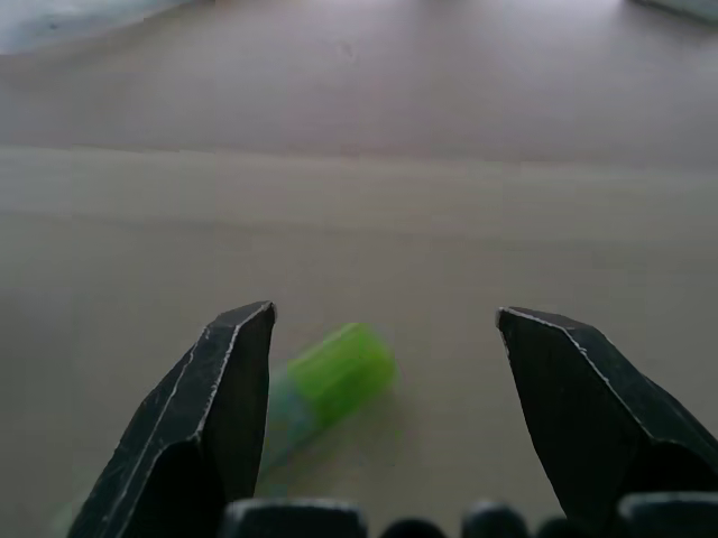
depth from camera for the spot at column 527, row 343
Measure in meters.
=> roughly 0.088 meters
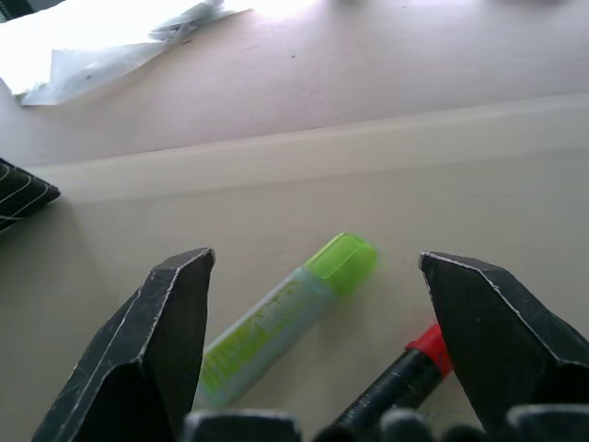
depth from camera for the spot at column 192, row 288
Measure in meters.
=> roughly 0.082 meters
